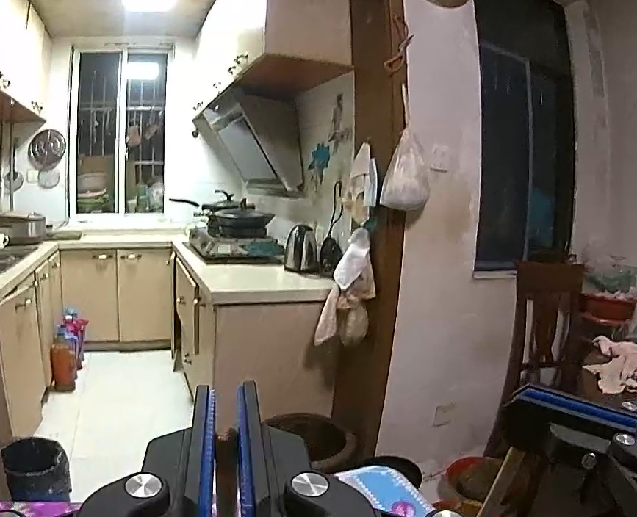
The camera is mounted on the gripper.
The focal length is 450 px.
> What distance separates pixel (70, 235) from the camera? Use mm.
The depth is 2708 mm.
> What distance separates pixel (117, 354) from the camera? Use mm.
The depth is 2810 mm.
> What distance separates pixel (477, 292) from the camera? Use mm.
The depth is 1694 mm.
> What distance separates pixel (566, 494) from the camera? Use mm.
The depth is 1589 mm.
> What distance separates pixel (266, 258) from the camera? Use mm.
The depth is 2199 mm.
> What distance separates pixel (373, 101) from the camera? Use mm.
The depth is 1523 mm.
